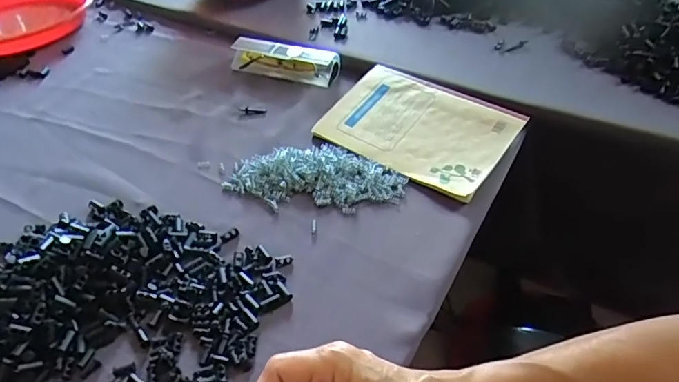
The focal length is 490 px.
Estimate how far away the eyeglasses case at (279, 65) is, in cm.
69.1
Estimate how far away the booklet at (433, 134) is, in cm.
57.1
